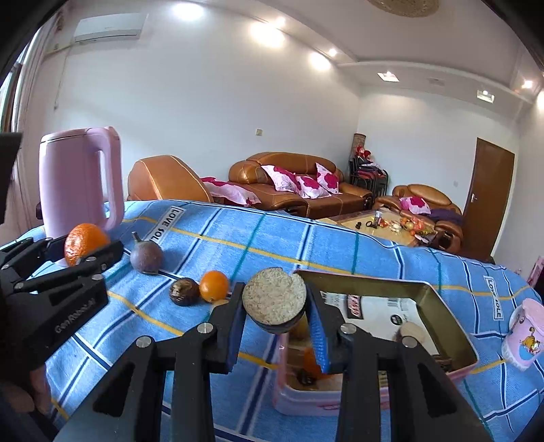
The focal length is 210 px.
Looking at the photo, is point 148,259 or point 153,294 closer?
point 153,294

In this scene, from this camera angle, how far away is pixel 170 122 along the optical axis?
5.727 feet

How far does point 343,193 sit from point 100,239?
312.5 cm

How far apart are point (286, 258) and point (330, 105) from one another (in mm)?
3788

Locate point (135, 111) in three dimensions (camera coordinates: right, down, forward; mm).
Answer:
(-1356, -1207, 1443)

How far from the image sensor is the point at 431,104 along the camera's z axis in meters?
2.561

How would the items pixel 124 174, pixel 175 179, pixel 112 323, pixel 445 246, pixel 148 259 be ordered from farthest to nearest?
1. pixel 445 246
2. pixel 124 174
3. pixel 175 179
4. pixel 148 259
5. pixel 112 323

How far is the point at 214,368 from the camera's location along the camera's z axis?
2.51 inches

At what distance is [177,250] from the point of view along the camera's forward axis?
29.3cm

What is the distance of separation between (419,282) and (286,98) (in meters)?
3.053

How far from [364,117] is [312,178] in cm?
246.9

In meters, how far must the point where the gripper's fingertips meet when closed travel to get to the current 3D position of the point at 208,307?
0.128

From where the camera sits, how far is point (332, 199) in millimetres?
2510

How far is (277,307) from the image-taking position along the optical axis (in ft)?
0.314

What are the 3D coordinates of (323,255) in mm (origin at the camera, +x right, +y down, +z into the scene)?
(71, 31, 294)

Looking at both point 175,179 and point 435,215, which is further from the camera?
point 435,215

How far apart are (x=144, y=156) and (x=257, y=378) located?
2227 millimetres

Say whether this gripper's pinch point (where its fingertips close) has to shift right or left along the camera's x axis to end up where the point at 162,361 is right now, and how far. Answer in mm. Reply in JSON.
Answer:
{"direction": "left", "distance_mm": 44}

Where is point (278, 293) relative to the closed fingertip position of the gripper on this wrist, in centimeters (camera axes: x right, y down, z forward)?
(0.1, -0.7, -2.9)

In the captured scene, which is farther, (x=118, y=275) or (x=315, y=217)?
(x=315, y=217)

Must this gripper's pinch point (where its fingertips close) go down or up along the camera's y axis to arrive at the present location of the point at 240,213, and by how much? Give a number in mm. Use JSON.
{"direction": "up", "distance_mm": 72}

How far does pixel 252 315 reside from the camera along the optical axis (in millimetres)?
94

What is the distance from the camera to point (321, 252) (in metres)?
0.298

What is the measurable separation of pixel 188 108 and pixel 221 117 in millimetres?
428

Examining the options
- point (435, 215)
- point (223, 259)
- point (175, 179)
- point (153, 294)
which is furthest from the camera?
point (435, 215)

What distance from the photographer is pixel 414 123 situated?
2.946 metres

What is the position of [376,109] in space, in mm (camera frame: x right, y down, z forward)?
(2153, -2610, 3436)
